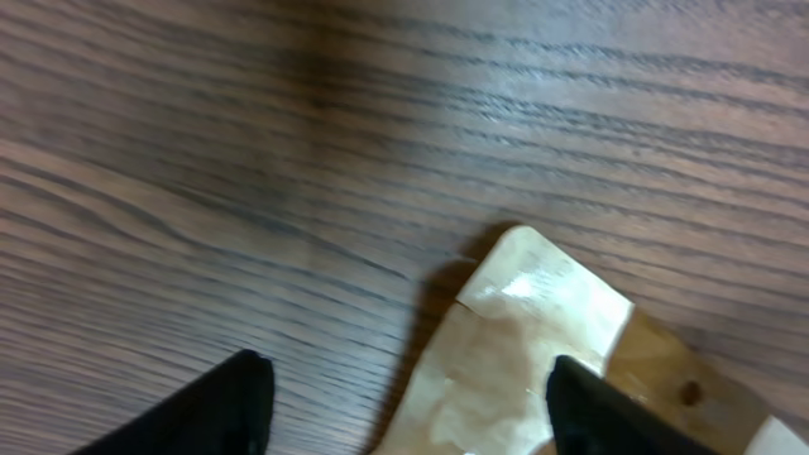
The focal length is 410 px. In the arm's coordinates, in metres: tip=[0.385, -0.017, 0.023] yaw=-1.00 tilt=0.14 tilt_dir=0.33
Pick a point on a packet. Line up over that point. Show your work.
Packet: at (537, 311)
Where the gripper would land: (400, 307)
Gap right in the image ≈ 0.036 m
Gap up in the image ≈ 0.006 m
Image right, in the arm's axes = (cos(yaw), sin(yaw)) = (cos(-1.00), sin(-1.00)) = (0.540, -0.841)
Image up, in the arm's axes = (-sin(yaw), cos(yaw)) = (0.841, 0.540)
Move = gap right · image right + gap up · image up = 0.036 · (0.540, -0.841) + 0.006 · (0.841, 0.540) = (0.024, -0.027) m
Target = tip + move = (0.385, -0.017) + (0.024, -0.027) = (0.409, -0.044) m
Length of the move = √(0.024² + (-0.027)²) = 0.036 m
Already lined up (within 0.02 m)? 0.036 ≥ 0.02, so no
